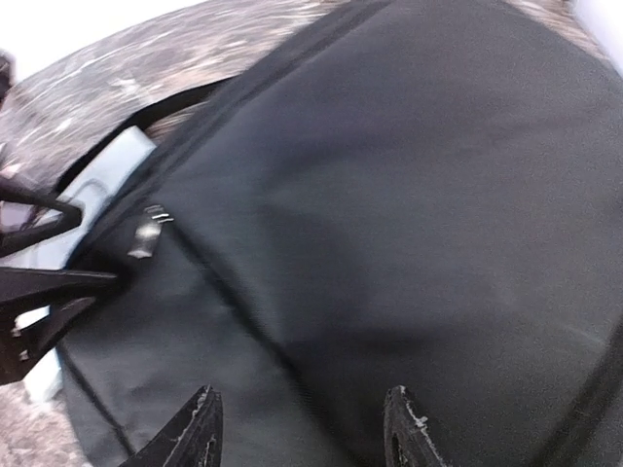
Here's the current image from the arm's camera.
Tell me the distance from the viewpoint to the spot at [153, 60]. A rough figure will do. 37 cm.
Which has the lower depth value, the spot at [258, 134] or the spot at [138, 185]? The spot at [258, 134].
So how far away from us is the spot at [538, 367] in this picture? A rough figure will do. 11 cm.
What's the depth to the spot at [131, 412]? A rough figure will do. 15 cm.
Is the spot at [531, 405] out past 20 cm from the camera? No.
